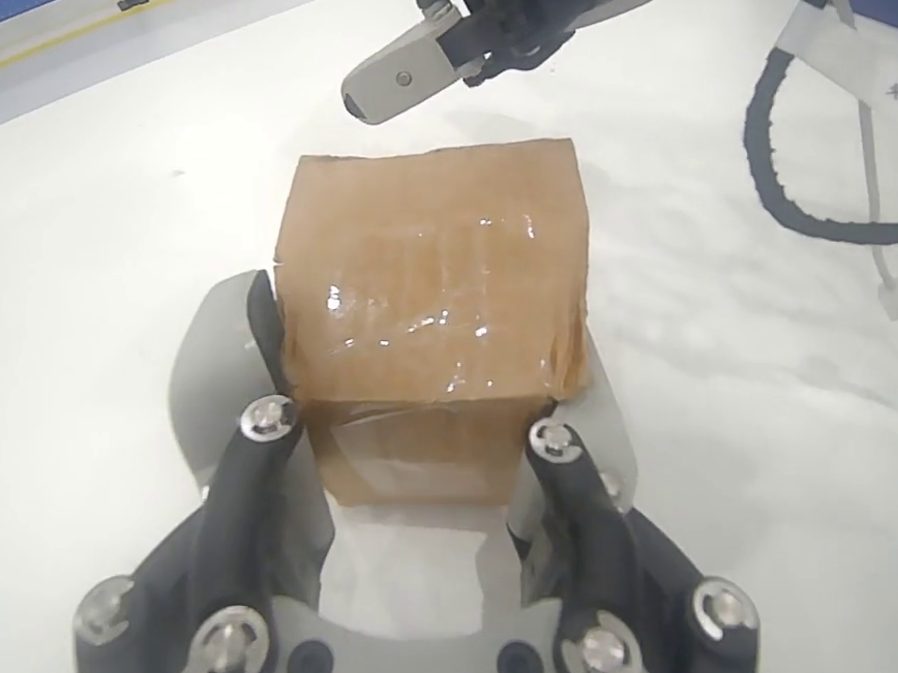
The breadth of the cardboard is about 7.0 centimeters.
The span of the cardboard along its longest direction is 9.8 centimeters.
